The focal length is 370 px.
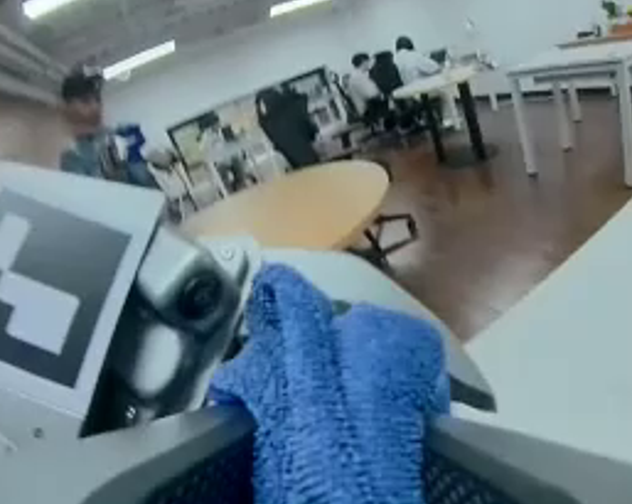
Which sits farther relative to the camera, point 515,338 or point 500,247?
point 500,247

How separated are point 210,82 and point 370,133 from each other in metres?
2.57

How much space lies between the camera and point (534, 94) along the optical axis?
3.88m

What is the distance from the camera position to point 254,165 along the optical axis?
13.463 ft

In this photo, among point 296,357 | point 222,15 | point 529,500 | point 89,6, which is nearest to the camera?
point 529,500

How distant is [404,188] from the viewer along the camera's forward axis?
3.07 metres

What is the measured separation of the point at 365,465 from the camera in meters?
0.07

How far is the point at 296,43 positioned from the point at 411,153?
112.59 inches

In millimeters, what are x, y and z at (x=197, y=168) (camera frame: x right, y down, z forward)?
(-1586, -1098, 4756)

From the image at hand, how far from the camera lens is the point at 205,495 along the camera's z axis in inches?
2.49

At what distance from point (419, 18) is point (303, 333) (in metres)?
5.84

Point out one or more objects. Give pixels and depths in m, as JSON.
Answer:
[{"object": "cloth", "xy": [333, 500], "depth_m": 0.062}]

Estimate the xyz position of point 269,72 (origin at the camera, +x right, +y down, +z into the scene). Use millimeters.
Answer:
(-735, -2721, 5223)

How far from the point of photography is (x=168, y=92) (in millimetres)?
5085

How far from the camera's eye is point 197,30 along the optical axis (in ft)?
15.31

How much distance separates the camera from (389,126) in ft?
13.96

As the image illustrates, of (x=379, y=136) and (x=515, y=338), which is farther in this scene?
(x=379, y=136)

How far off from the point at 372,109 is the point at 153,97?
3357 mm
